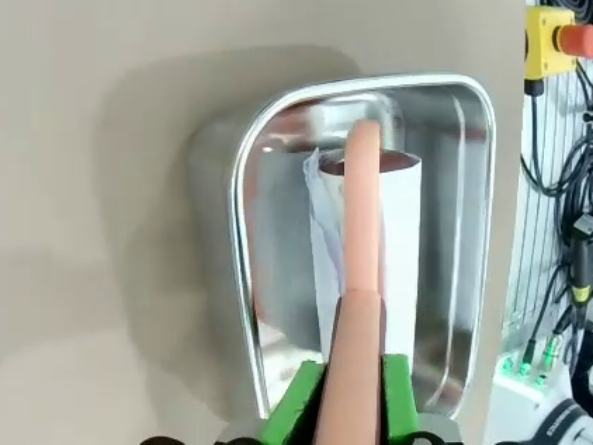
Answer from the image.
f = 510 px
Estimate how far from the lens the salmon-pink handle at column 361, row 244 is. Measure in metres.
~0.170 m
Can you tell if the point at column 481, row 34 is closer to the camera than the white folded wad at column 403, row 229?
no
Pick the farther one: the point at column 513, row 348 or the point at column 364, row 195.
the point at column 513, row 348
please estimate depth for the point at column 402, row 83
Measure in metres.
~0.168 m
